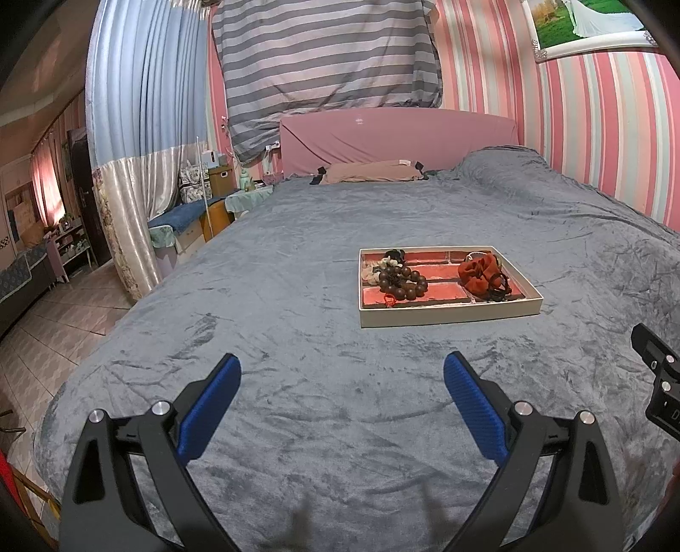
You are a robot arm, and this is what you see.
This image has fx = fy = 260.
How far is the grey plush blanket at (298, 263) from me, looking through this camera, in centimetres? approx. 62.6 cm
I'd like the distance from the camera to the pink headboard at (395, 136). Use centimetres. approx. 175.8 cm
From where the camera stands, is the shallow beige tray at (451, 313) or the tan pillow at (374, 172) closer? the shallow beige tray
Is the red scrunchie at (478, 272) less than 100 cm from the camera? yes
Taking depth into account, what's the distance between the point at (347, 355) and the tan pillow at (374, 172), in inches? approx. 63.0 in
